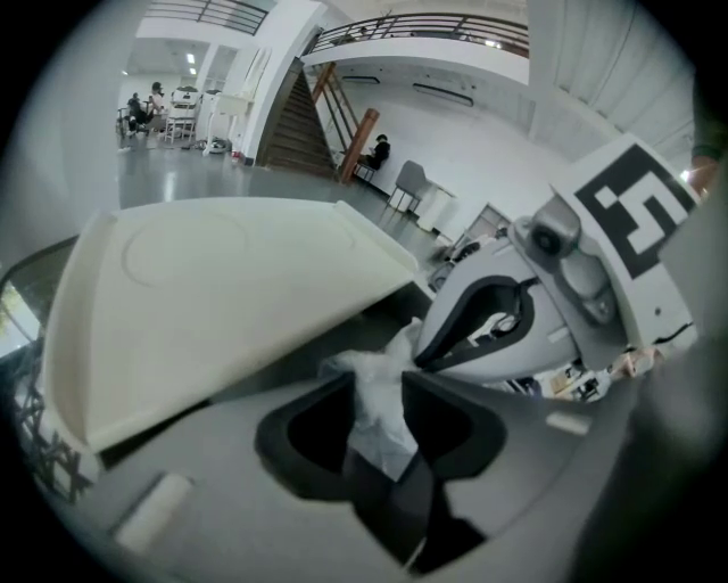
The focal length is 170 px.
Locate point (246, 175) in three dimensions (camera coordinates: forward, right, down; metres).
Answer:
(1.236, -1.193, -1.083)

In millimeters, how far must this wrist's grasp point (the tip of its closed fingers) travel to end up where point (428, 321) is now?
47

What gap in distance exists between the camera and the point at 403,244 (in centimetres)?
176.5

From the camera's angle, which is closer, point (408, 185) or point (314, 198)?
point (314, 198)

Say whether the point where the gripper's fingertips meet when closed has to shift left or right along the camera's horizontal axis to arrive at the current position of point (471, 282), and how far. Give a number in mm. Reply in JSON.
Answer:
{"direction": "right", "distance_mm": 62}

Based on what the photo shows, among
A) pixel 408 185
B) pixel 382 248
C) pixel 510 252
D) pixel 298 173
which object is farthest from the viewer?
pixel 408 185

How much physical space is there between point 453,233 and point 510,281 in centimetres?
339.2

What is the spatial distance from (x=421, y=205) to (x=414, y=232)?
3.865 ft

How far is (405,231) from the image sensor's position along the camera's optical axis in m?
2.15

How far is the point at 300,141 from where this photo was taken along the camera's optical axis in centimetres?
206.1

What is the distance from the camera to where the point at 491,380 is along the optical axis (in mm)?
86

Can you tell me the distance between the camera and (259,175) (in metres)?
1.36

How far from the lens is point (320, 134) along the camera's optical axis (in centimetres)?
241.0

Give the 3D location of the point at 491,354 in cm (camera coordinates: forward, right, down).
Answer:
(8.7, 7.2, 3.9)

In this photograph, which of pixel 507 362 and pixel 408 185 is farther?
pixel 408 185

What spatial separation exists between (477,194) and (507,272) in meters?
3.46

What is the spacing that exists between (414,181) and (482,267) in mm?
2597

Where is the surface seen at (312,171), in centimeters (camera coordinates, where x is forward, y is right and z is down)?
(218.5, -88.9, -176.7)

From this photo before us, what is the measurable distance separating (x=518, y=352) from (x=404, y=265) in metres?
0.14

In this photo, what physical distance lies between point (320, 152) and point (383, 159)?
4.713ft

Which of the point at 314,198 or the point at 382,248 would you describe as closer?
the point at 382,248

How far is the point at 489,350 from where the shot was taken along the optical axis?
8.9 cm

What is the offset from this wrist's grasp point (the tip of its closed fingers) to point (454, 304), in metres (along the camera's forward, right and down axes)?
(0.005, 0.051, -0.043)

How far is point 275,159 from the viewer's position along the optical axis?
1712 mm

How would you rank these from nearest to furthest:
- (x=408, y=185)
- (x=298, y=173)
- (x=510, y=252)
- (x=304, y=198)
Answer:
(x=510, y=252), (x=304, y=198), (x=298, y=173), (x=408, y=185)

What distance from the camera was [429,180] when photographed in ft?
8.76

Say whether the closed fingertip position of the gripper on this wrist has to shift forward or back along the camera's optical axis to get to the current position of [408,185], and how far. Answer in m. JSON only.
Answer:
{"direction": "forward", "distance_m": 2.116}
